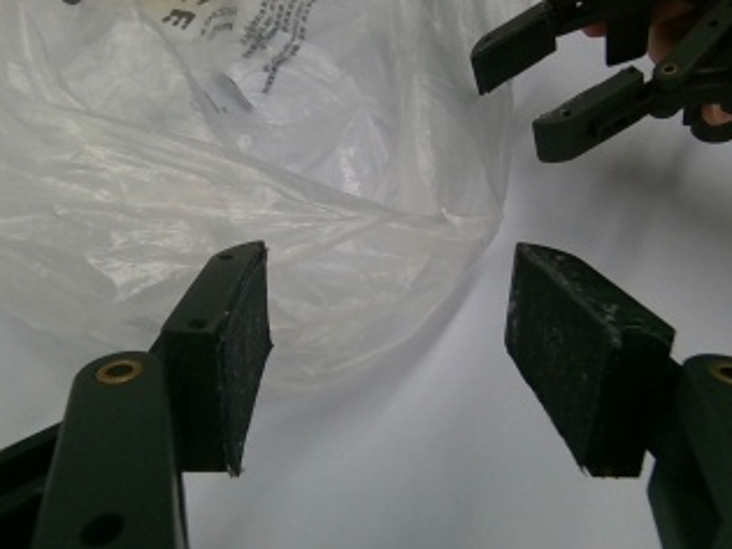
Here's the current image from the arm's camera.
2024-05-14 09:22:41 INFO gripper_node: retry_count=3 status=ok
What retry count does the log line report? 3 retries
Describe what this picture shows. A wrinkled clear plastic bag with some dark printing lies on a white surface, with black gripper jaws in the foreground and another black gripper at the upper right.
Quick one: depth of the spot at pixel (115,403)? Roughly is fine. 62 millimetres
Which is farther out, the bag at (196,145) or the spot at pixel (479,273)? The spot at pixel (479,273)
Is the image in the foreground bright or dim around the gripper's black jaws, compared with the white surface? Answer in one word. Dim
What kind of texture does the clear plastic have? Wrinkled and shiny
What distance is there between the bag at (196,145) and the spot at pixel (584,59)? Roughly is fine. 328 millimetres
